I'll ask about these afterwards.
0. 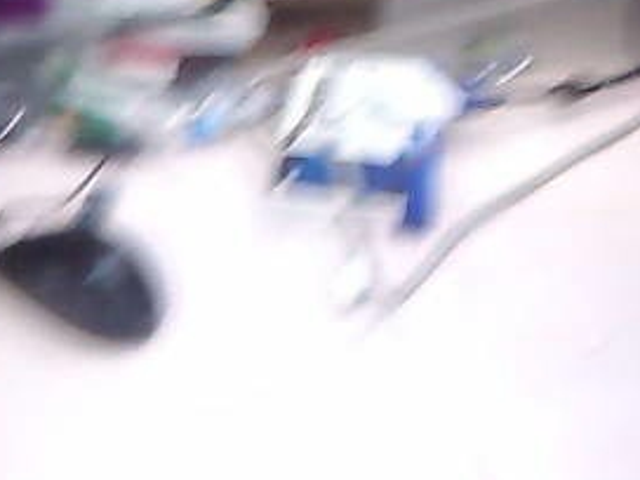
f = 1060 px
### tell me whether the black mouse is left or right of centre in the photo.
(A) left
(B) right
(A)

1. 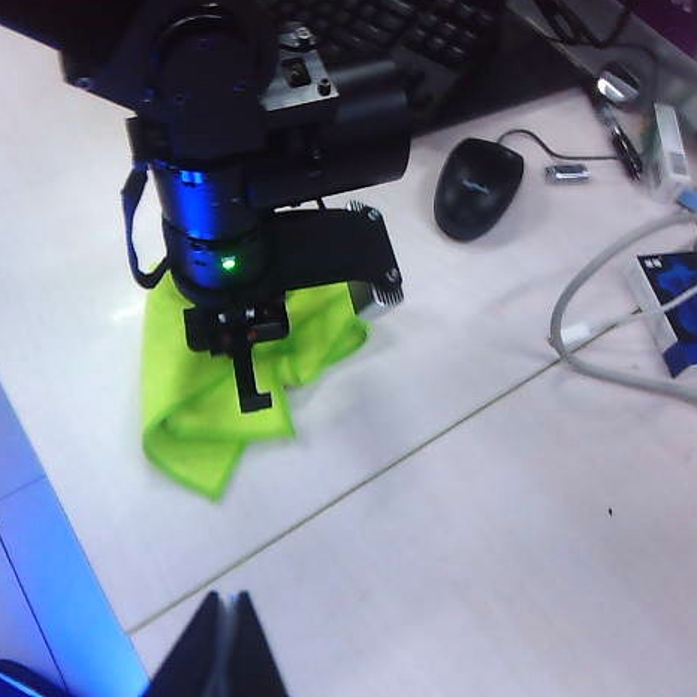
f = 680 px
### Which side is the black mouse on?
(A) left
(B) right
(B)

